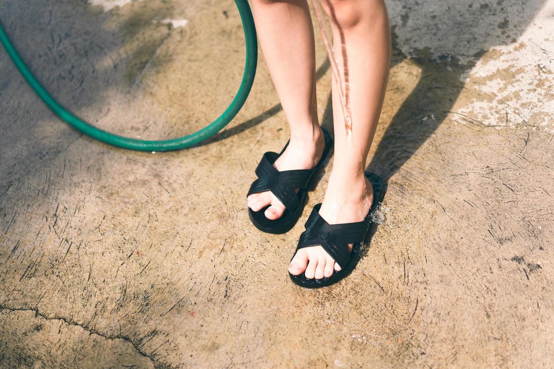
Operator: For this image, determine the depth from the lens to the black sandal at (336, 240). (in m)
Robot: I'd say 0.836 meters.
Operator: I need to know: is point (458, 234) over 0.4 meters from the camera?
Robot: Yes
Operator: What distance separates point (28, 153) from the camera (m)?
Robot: It's 1.089 meters away.
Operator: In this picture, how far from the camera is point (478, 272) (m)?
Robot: 0.814 meters from the camera.
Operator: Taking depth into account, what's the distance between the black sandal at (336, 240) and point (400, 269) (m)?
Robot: That's roughly 0.112 meters.
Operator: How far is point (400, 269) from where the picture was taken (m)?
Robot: 0.839 meters from the camera.
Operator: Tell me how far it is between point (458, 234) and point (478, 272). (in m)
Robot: roughly 0.071 meters
